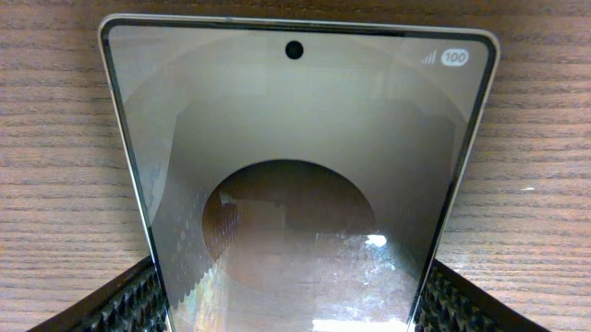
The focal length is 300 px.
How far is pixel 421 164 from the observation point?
2.74 inches

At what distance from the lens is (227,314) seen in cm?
9.7

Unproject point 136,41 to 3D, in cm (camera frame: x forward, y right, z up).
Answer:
(6.0, -3.3, 2.6)

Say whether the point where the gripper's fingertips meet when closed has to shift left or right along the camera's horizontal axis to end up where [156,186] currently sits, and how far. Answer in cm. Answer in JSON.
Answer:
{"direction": "left", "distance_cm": 3.5}

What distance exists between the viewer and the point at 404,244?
0.263 feet

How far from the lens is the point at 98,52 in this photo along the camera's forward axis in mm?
69

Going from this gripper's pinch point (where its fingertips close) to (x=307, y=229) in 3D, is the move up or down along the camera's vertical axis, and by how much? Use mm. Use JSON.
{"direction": "up", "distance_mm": 17}

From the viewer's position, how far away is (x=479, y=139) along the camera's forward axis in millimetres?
78

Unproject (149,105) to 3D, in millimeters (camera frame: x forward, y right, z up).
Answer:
(66, -33, 14)

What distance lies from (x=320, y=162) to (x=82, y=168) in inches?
2.64

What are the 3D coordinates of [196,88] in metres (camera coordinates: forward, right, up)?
(0.063, -0.021, 0.017)

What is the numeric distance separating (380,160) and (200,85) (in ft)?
0.141

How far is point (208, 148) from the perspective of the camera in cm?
6.9

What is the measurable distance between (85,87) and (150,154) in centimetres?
2.4

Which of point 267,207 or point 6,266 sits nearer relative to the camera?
point 267,207

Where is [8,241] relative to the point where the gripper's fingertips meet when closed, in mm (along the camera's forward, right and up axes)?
(0, -92, 10)

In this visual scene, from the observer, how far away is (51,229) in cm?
9.3

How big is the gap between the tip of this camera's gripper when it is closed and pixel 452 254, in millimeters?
51

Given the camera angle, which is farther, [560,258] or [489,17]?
[560,258]

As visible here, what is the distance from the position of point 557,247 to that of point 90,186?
14.4 cm

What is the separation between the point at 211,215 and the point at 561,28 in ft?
0.304

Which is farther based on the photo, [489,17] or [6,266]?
[6,266]

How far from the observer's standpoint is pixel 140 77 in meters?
0.063

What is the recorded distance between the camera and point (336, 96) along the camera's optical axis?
6.2 cm

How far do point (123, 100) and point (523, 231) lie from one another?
116mm
